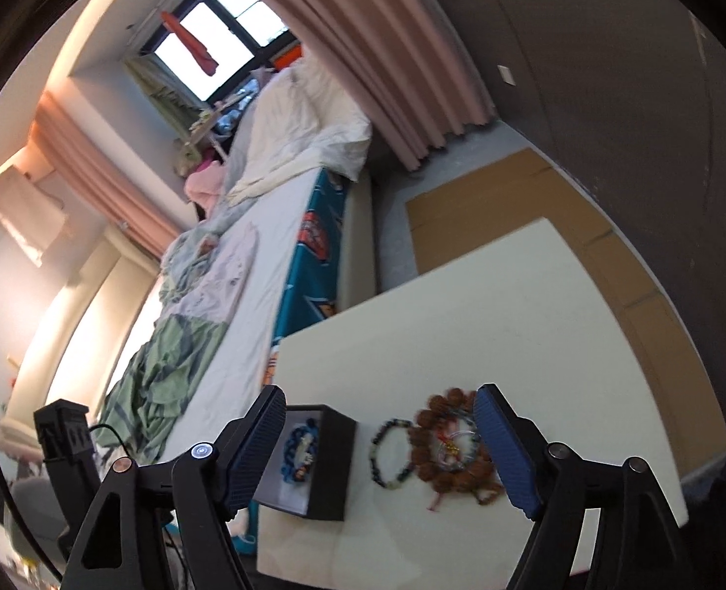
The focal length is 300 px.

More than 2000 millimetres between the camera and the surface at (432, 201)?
no
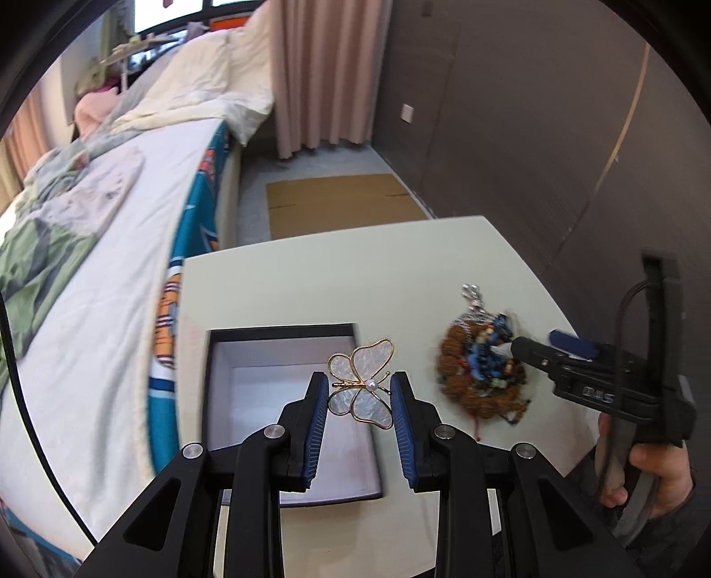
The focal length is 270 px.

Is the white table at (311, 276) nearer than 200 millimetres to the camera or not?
no
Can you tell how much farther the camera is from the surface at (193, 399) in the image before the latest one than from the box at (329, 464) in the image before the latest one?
301 millimetres
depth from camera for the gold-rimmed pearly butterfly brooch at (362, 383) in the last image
133 millimetres
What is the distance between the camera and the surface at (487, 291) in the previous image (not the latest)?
318 millimetres
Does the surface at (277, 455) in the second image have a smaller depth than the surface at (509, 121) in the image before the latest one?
yes
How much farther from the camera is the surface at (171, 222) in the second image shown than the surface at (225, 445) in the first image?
250 millimetres
